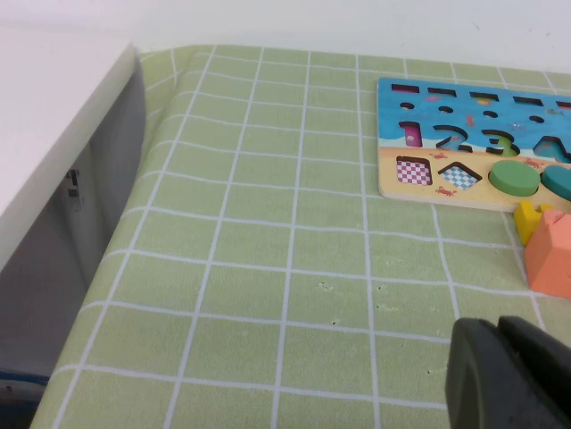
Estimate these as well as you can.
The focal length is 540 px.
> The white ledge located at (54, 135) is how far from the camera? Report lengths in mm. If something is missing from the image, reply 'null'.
approx. 443 mm
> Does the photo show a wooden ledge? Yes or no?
no
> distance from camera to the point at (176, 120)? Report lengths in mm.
approx. 469 mm
